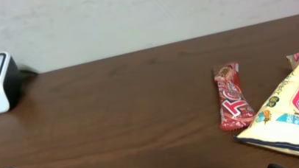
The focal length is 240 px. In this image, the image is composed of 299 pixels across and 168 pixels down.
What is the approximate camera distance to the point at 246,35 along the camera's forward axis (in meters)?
0.576

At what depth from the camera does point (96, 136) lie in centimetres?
35.8

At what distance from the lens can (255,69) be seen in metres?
0.447

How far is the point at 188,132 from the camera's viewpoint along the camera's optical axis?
1.104ft

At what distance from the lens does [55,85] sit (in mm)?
520

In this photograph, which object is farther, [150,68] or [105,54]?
[105,54]

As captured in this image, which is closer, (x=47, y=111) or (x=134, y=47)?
(x=47, y=111)

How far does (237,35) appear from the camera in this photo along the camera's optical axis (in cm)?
58.5

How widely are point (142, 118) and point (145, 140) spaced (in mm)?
50

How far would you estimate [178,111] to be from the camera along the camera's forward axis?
1.241 ft

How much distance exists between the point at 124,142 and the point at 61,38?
33.3cm

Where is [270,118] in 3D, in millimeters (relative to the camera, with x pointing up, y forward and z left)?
(-40, 278, -139)

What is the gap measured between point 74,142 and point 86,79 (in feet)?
0.618

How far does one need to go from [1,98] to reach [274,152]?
46.0 cm

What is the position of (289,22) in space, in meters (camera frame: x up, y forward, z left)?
(0.147, 0.601, -0.335)

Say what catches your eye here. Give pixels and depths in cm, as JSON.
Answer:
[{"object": "red bar", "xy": [233, 97], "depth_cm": 35.7}, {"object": "pale wall", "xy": [124, 7], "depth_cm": 54.7}]

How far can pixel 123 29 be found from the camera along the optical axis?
1.873 ft

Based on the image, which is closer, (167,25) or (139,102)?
(139,102)
